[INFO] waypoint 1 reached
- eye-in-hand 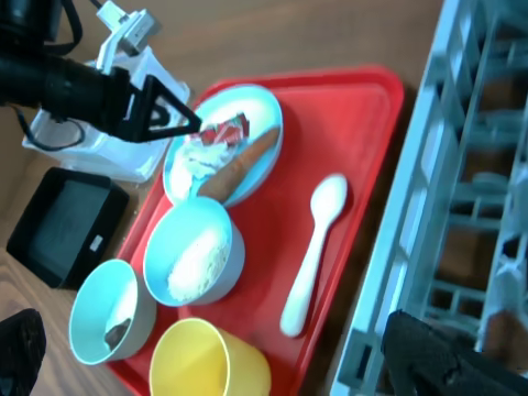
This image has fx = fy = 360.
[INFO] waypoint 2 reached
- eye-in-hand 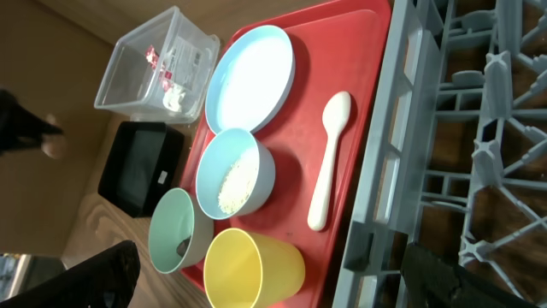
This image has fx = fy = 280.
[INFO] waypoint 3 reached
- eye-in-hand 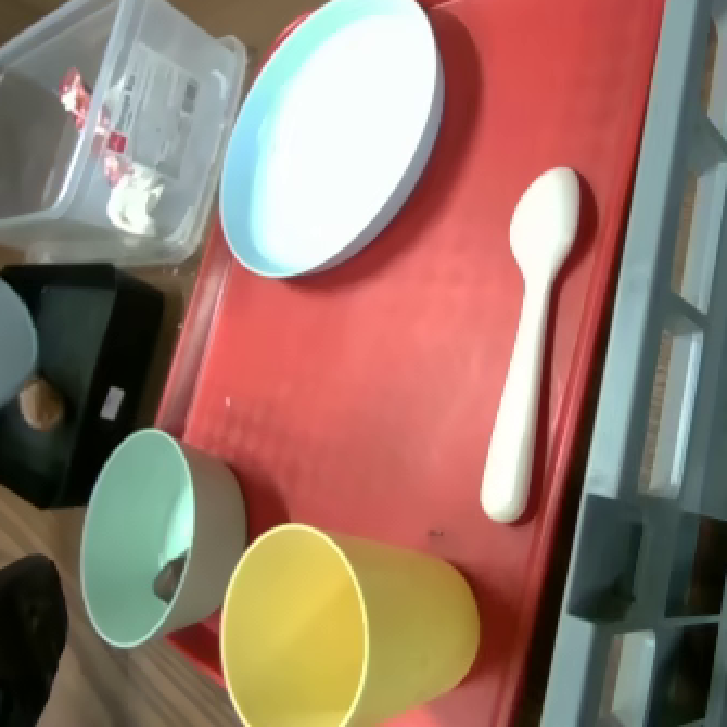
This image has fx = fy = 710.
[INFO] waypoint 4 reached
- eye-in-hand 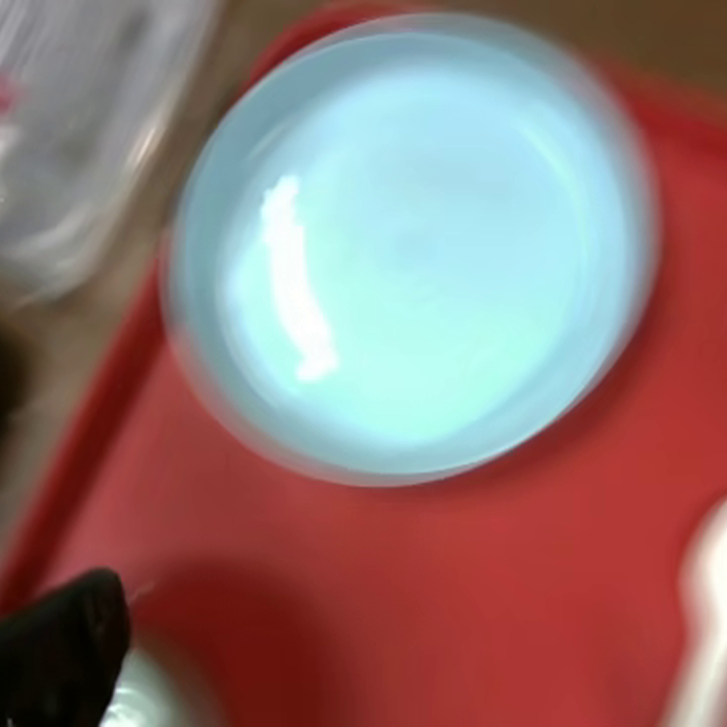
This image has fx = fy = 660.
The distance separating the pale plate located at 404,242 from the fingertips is 19.8 centimeters.
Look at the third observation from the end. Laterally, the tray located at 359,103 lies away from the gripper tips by 9.5 centimeters right.
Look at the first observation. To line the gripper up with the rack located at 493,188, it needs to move 19.7 centimeters right.
